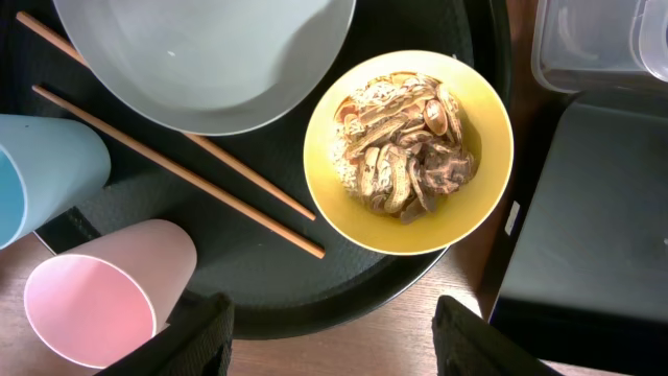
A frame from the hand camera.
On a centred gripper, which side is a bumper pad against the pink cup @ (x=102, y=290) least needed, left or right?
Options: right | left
right
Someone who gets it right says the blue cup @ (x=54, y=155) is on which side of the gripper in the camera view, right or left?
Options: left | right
left
